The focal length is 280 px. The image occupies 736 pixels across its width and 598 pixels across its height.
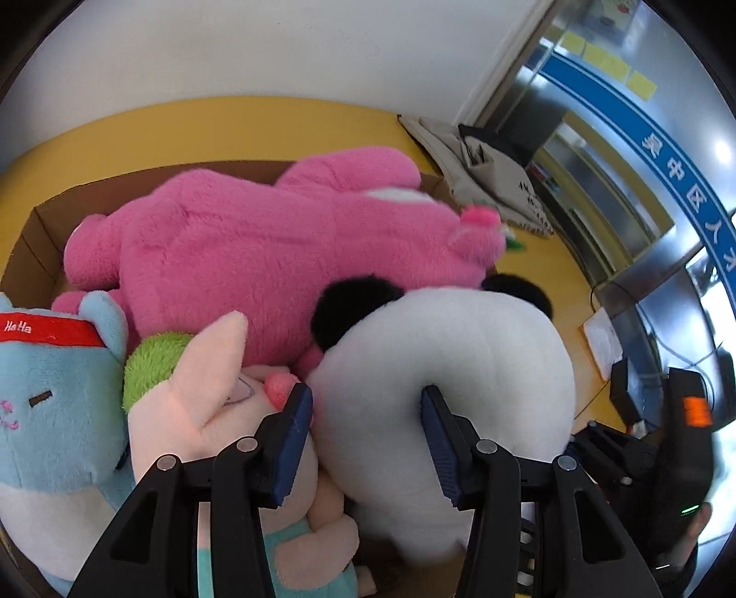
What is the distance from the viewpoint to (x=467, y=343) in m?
0.110

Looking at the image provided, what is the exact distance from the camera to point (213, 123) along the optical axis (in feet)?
1.191

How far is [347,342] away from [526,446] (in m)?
0.091

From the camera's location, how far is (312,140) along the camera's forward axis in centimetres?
41.0

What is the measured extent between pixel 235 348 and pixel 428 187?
27.2cm

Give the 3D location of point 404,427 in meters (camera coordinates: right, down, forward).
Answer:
(0.016, 0.044, 0.106)

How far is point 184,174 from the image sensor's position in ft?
0.436

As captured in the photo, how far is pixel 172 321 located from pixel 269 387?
0.195 ft

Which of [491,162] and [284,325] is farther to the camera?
[491,162]

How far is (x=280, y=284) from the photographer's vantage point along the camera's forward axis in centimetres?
14.2

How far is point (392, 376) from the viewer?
0.362 ft

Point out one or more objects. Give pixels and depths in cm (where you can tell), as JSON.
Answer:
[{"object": "cardboard box", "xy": [32, 239]}, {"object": "red headband", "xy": [54, 330]}, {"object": "white panda plush", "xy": [451, 368], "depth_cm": 10.7}, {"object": "big pink bear", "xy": [276, 249], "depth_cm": 14.4}, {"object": "pink pig plush", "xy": [207, 414], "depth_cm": 8.9}, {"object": "yellow table", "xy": [276, 120], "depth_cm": 41.8}]

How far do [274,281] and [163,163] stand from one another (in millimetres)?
346

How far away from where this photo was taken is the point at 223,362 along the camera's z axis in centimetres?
9.5

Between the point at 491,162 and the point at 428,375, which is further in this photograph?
the point at 491,162

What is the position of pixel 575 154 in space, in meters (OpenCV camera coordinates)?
(0.554, -0.427, 0.493)

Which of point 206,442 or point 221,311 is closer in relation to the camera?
point 206,442

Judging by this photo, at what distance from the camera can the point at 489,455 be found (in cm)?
7.1
